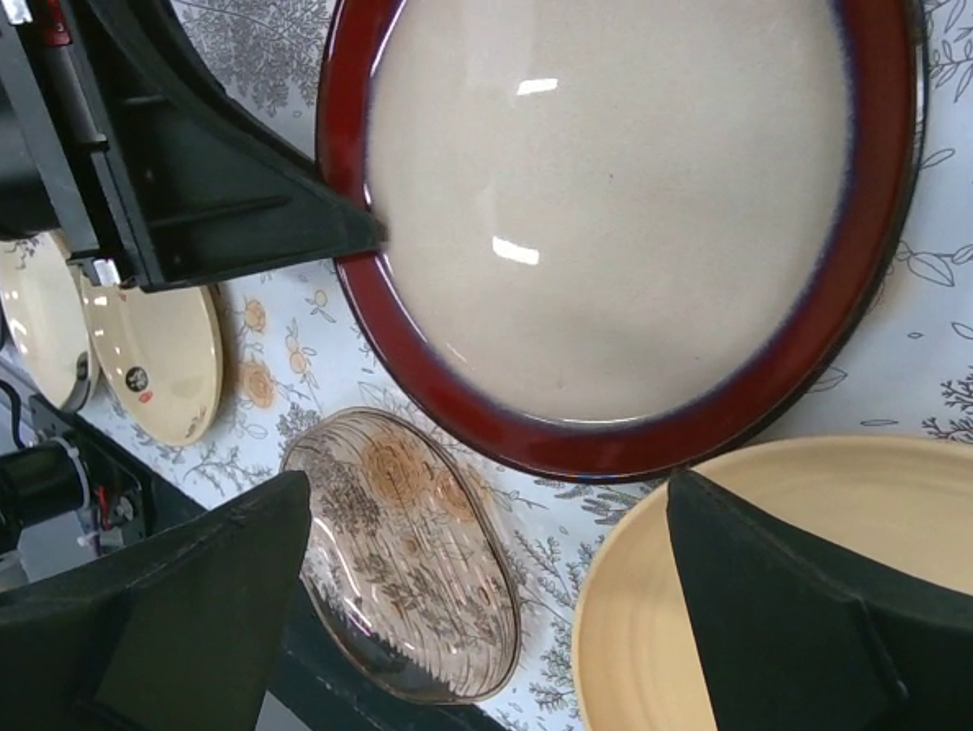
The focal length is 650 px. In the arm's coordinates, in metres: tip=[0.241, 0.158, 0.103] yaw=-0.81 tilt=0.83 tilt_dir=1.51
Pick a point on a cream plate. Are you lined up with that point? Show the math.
Cream plate: at (924, 507)
Going straight down, the gripper lands at: (636, 401)
Gap right in the image ~ 0.083 m
Gap up in the image ~ -0.011 m
Image right, in the arm's axes = (cos(yaw), sin(yaw)) = (cos(-0.81), sin(-0.81)) = (0.689, -0.724)
Image up, in the arm's axes = (-sin(yaw), cos(yaw)) = (0.724, 0.689)
Move = gap right * image right + gap up * image up = 0.083 * (0.689, -0.724) + (-0.011) * (0.724, 0.689) = (0.049, -0.068) m
Target = tip + move = (0.241, 0.158) + (0.049, -0.068) = (0.290, 0.090) m
Distance to move = sqrt(0.049**2 + (-0.068)**2) = 0.084 m
Lined up (within 0.02 m)? 0.084 >= 0.02, so no
